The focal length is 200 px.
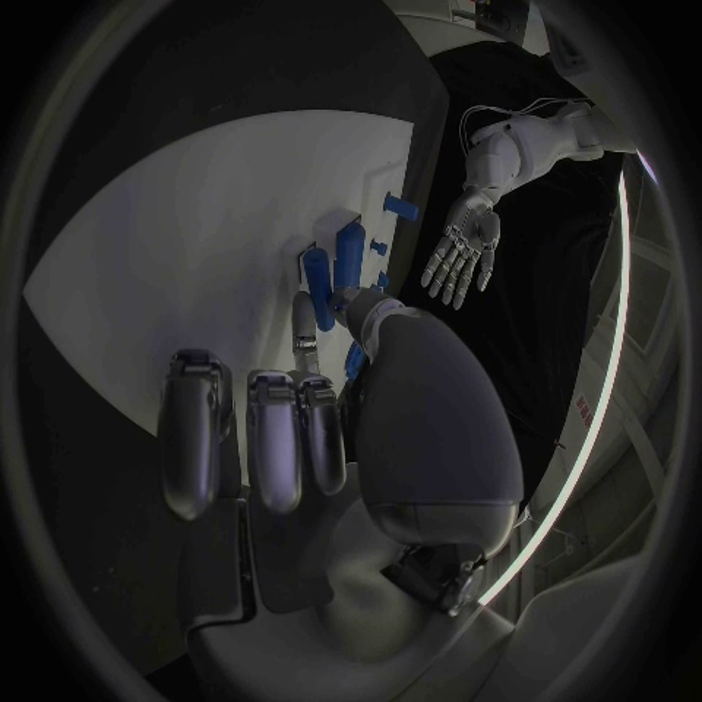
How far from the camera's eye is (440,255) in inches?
11.40

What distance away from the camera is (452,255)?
0.950 ft

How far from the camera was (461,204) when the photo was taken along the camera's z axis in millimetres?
266

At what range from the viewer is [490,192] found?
239 mm

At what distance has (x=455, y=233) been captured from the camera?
27.8 centimetres
